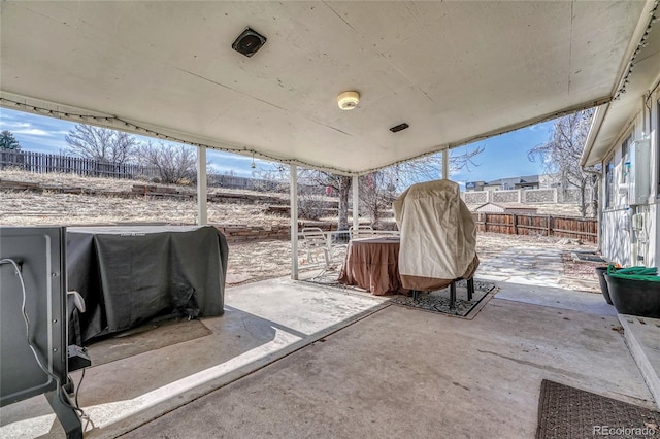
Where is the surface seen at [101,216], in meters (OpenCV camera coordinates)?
(-5.16, -0.06, 6.36)

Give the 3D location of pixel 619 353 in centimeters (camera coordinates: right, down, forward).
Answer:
(220, 102, 214)

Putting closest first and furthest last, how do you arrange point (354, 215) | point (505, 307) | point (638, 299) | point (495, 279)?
point (638, 299)
point (505, 307)
point (495, 279)
point (354, 215)

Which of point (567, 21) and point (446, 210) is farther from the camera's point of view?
point (446, 210)

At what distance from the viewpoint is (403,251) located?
3451mm

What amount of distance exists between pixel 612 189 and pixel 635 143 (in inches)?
162

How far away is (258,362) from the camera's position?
6.96 ft

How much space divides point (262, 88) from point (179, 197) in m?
7.48

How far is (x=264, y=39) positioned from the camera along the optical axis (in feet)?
7.07

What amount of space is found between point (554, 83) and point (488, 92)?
2.09 feet

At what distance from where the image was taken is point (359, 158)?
544 centimetres

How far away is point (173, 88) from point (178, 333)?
2.34 metres

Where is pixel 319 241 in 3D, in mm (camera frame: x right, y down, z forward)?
(-216, 442, 5605)

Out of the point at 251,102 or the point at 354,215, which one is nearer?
the point at 251,102

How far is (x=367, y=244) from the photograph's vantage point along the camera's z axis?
13.5ft

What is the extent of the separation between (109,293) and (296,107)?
267 cm

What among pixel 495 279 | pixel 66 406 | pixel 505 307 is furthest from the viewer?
pixel 495 279

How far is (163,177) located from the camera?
9.21 metres

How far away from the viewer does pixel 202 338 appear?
256cm

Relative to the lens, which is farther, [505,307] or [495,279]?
[495,279]

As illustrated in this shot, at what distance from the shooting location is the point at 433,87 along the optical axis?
301 centimetres

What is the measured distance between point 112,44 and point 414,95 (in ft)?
9.14

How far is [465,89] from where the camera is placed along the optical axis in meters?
3.09
